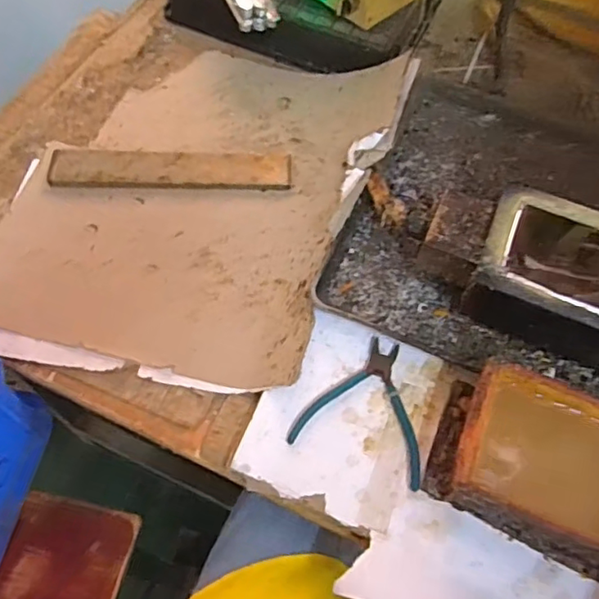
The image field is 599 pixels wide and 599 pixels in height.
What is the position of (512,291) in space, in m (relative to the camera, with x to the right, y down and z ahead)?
(0.206, -0.008, 0.553)

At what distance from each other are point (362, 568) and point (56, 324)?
405mm

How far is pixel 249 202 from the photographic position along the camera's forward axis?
0.72m

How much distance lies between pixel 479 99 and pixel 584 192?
7.57 inches

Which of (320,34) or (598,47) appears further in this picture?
(598,47)

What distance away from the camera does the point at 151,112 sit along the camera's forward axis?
0.80 meters

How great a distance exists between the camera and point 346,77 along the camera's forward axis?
80.3 cm

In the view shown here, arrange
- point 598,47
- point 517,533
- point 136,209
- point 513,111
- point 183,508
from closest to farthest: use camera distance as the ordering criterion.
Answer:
point 517,533 → point 136,209 → point 513,111 → point 598,47 → point 183,508

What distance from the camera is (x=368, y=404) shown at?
0.58 metres

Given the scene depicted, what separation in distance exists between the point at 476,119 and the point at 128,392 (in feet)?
1.87

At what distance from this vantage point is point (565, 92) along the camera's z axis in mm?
837

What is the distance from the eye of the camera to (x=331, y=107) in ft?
2.58

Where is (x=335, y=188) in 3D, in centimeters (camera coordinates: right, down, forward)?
(4.5, -13.9, 71.9)

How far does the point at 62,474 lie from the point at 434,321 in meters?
0.96

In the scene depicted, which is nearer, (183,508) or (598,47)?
(598,47)

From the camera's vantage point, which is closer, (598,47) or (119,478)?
(598,47)

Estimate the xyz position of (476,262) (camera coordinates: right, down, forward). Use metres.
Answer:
(0.178, -0.037, 0.575)

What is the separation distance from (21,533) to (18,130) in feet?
1.63

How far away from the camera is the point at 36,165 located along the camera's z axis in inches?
28.93

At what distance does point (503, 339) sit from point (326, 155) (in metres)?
0.32

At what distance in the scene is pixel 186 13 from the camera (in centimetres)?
88.3

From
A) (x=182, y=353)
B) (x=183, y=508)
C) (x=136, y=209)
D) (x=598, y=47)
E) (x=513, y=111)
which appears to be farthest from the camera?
(x=183, y=508)

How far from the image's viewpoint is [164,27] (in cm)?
88.3
